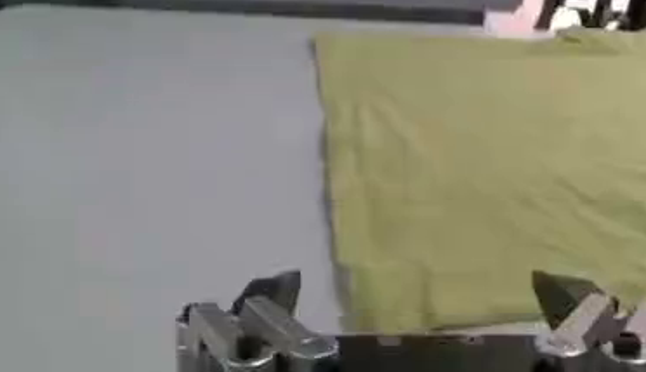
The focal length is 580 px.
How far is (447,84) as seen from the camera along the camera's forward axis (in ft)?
1.634

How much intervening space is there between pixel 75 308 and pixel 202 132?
170 millimetres

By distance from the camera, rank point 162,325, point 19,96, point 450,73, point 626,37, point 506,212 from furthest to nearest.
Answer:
point 626,37 > point 450,73 > point 19,96 > point 506,212 > point 162,325

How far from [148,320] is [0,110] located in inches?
10.19

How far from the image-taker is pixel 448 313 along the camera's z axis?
0.864 ft

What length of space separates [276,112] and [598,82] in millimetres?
306

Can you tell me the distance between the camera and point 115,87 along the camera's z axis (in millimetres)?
473

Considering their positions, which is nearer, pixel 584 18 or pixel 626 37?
pixel 626 37

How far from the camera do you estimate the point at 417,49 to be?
571 millimetres

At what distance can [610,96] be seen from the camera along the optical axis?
0.486 m

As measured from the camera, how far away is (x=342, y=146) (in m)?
0.397

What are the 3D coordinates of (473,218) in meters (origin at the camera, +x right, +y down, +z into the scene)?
(0.088, 0.019, 0.329)

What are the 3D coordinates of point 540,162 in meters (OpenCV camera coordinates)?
(0.151, -0.016, 0.384)

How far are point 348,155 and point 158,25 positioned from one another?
0.334 meters

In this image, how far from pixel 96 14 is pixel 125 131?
0.957ft

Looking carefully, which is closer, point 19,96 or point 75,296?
point 75,296

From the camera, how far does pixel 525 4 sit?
4.667 ft

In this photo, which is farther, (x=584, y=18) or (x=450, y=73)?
(x=584, y=18)

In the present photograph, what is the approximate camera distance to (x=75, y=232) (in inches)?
12.41

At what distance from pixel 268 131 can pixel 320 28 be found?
25.2 centimetres

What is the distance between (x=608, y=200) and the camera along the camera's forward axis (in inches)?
13.58

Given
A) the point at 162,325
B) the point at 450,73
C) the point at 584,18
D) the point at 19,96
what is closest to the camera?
the point at 162,325

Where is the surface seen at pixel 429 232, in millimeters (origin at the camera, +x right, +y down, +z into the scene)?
(60, 25, 317)
